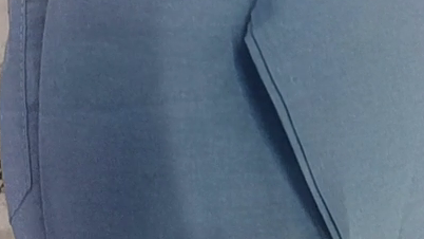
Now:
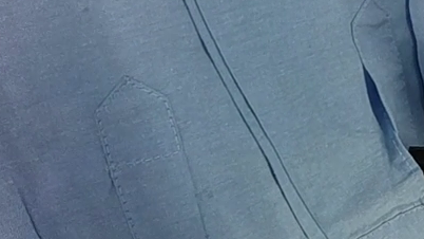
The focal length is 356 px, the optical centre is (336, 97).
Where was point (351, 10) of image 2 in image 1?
out of view
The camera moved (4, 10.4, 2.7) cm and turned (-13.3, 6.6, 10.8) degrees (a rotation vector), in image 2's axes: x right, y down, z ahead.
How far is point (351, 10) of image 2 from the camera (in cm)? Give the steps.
Same point in image 1: out of view, so can't triangulate
Depth by eye ≈ 16.1 cm
